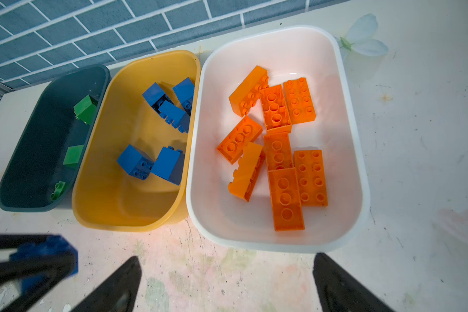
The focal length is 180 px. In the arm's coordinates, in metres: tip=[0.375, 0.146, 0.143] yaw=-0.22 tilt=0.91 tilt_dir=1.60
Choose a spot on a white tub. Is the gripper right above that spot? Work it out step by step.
White tub: pixel (241, 244)
Going straight down, the gripper lands at: (255, 251)
Offset right in the image: about -0.003 m
Offset up in the image: about 0.009 m
Image right, in the arm's axes = (cos(yaw), sin(yaw)) = (cos(-0.22), sin(-0.22)) = (0.976, -0.218)
Image up, in the arm's axes = (-sin(yaw), cos(yaw)) = (0.218, 0.976)
Move = offset right * image right + offset up * image up = -0.003 * (0.976, -0.218) + 0.009 * (0.218, 0.976) = (-0.001, 0.009) m
Target = tip + move = (0.375, 0.146) + (-0.001, 0.009) = (0.374, 0.155) m
Length of the move = sqrt((-0.001)^2 + 0.009^2) = 0.009 m
Lined up (within 0.02 m)? 0.009 < 0.02, so yes
